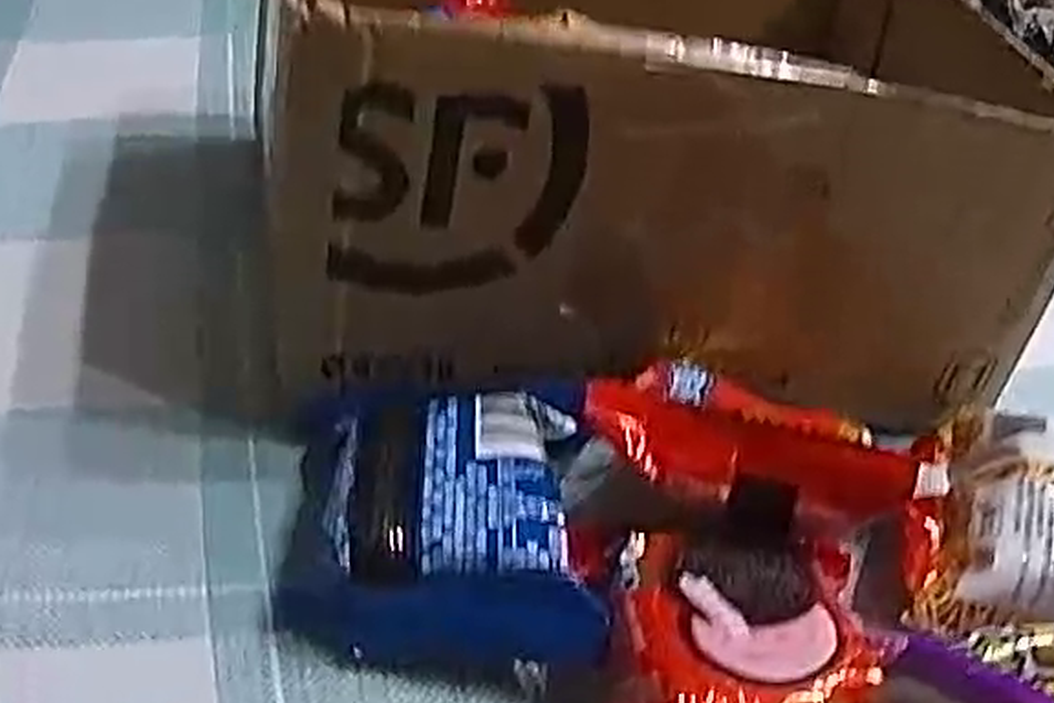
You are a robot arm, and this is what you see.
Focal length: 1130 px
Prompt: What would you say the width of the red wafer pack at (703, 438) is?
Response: 22 millimetres

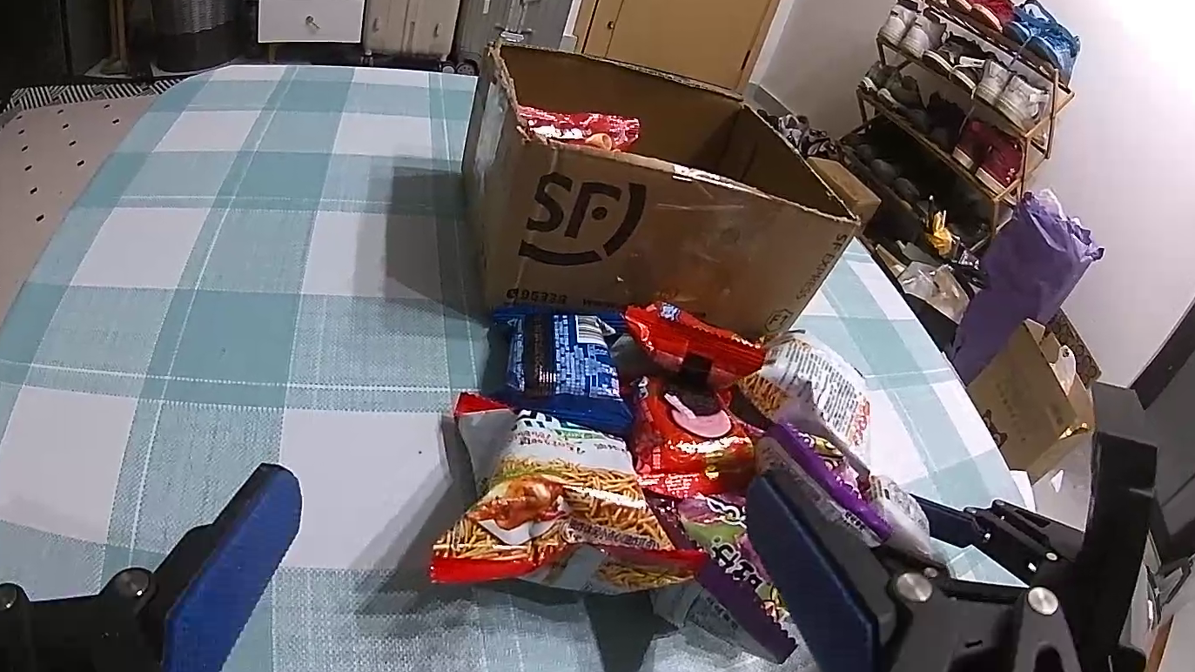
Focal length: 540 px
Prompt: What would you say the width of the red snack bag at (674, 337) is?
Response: 26 millimetres

